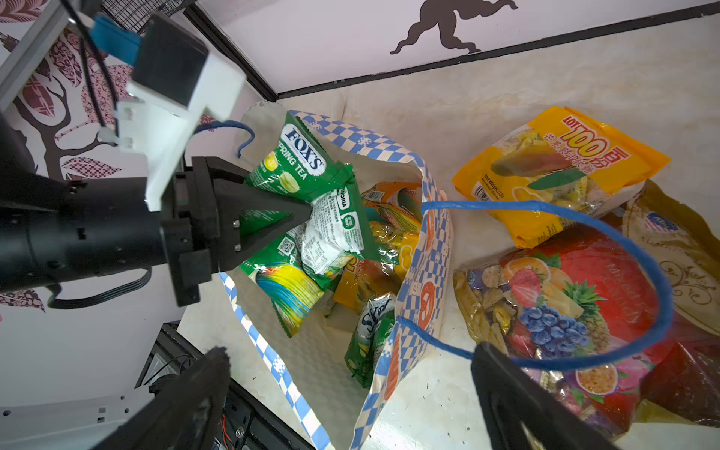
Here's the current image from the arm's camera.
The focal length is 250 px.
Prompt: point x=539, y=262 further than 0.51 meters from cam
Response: No.

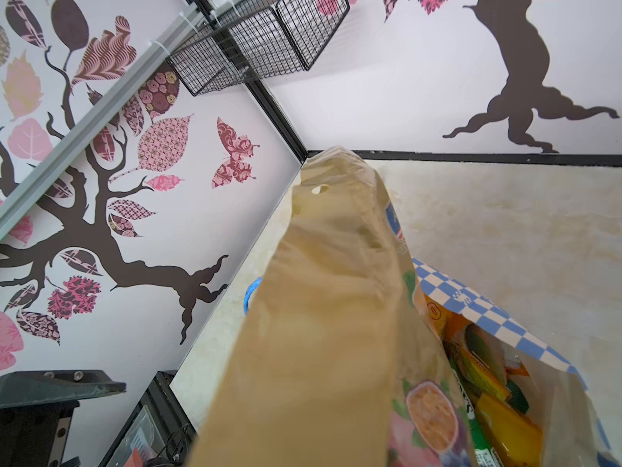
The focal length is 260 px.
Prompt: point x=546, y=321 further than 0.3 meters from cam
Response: Yes.

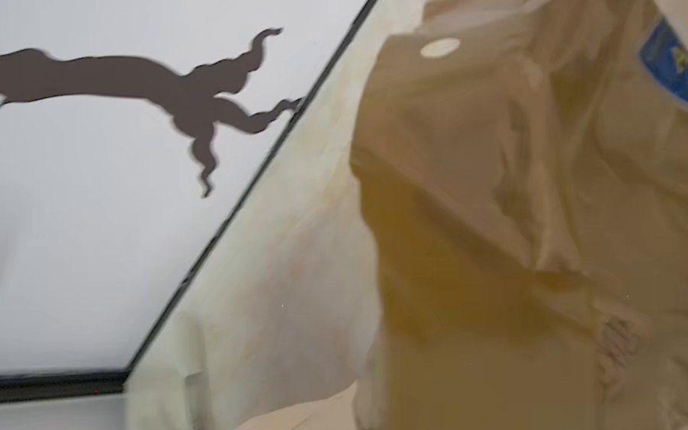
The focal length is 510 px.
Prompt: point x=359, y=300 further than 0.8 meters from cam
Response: No.

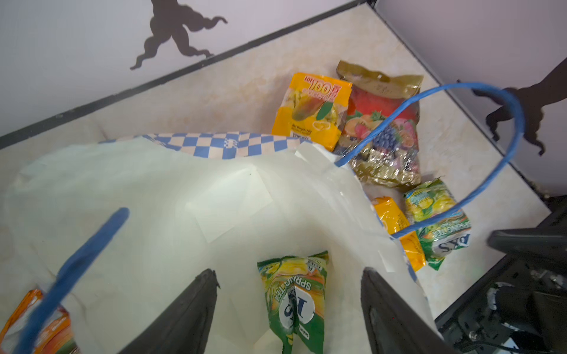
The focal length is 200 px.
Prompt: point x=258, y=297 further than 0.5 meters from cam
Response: No.

